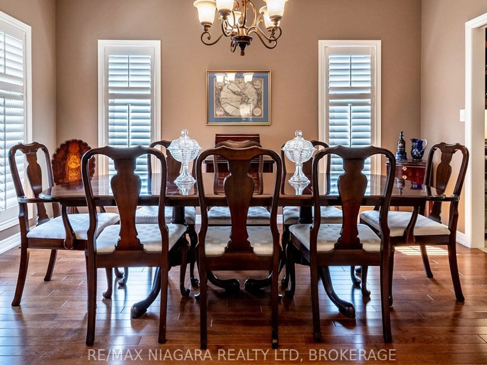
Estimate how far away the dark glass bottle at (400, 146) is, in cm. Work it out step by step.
Edges: (399, 132), (402, 161)
Physical span ~ 32.1 cm
Span in the image = sqrt((402 - 399)**2 + (161 - 132)**2) = 29 px
Focal length ~ 350 px
Distance = focal length * physical span / span in the image = 350 * 32.1 / 29 = 387.4 cm
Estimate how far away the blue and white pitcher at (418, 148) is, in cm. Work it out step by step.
Edges: (418, 138), (418, 161)
Physical span ~ 24.9 cm
Span in the image = 161 - 138 = 23 px
Distance = focal length * physical span / span in the image = 350 * 24.9 / 23 = 378.9 cm
